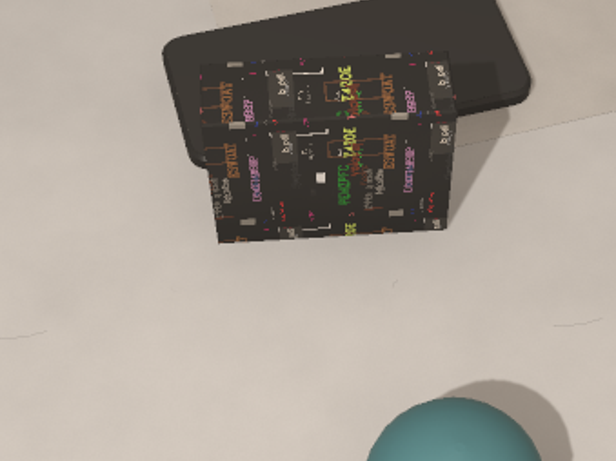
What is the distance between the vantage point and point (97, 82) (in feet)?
1.883

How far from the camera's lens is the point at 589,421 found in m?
0.474

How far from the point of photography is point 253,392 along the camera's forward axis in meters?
0.485

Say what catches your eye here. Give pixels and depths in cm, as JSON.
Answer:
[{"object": "box", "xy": [329, 146], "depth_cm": 47.9}]

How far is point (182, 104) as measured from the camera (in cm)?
55.4

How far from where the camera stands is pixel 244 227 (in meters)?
0.515

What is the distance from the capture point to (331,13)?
58.2 centimetres

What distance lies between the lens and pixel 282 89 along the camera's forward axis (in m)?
0.475

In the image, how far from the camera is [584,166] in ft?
1.775
